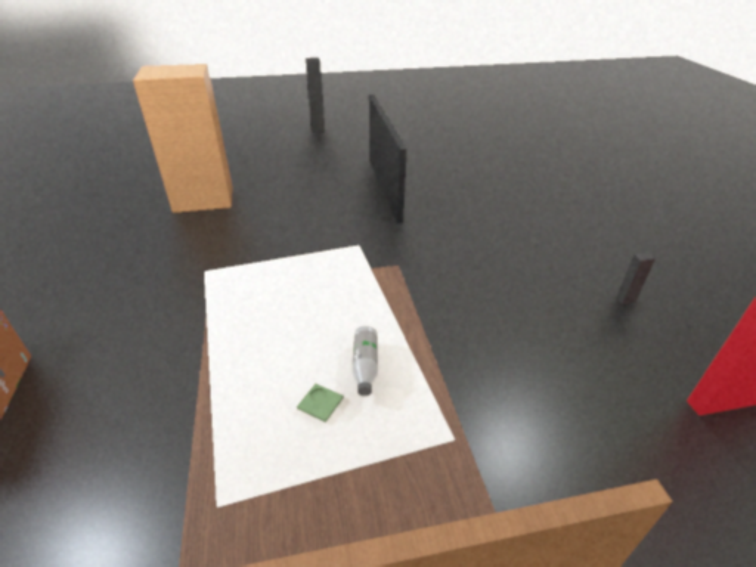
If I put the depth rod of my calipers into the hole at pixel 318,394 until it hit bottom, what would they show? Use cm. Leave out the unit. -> 0.5
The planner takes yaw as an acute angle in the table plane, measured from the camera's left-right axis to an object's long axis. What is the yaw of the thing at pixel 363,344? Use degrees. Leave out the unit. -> 90
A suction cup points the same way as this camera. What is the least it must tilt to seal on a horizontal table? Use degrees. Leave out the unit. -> 51
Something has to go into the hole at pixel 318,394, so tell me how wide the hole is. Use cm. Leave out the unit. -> 3.4
